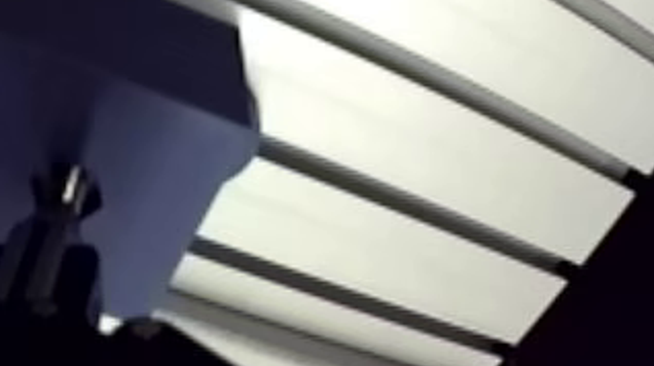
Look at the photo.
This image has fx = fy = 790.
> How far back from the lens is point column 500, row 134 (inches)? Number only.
11.6
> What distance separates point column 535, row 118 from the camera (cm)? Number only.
30.4
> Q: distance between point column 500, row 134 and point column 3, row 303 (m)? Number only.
0.210
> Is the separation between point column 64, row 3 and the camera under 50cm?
Yes
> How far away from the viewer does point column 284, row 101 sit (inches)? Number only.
10.8
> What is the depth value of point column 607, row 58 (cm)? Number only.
28.4
